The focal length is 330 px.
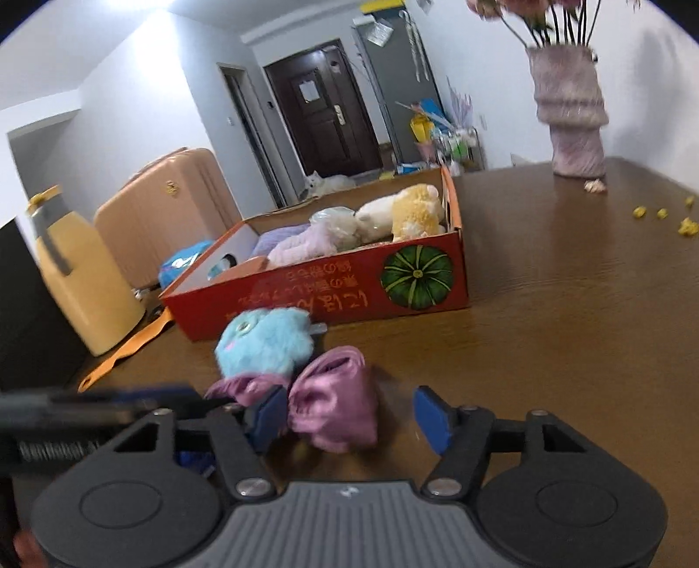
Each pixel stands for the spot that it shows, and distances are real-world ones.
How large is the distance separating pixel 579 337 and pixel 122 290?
0.643 meters

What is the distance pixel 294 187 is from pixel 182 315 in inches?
164.90

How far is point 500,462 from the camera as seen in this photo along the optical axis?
0.140m

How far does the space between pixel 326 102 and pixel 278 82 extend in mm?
780

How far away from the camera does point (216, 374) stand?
29.8 cm

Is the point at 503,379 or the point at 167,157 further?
the point at 167,157

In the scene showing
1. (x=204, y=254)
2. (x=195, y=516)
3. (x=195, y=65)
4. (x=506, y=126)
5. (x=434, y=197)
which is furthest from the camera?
(x=195, y=65)

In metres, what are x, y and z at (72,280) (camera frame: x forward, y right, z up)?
(0.386, -0.458, 0.058)

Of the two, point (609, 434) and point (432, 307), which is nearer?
point (609, 434)

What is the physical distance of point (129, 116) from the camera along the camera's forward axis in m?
2.106

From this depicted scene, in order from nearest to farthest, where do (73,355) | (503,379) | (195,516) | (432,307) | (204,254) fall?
(195,516) → (503,379) → (432,307) → (204,254) → (73,355)

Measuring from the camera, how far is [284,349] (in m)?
0.253

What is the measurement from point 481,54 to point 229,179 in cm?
230.9

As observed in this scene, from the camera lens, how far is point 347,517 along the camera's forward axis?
4.8 centimetres

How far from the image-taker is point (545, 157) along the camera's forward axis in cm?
93.4

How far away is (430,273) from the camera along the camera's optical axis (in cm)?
24.3

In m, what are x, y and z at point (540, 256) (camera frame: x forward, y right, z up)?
(0.282, 0.189, 0.059)

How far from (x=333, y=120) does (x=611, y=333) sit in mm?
4764

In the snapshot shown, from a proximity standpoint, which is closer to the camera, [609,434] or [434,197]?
[609,434]

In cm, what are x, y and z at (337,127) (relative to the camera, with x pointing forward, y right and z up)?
(408.4, -19.0, 267.4)

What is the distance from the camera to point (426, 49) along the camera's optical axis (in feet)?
6.583

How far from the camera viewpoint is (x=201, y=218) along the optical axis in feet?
1.770

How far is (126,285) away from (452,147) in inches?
71.80
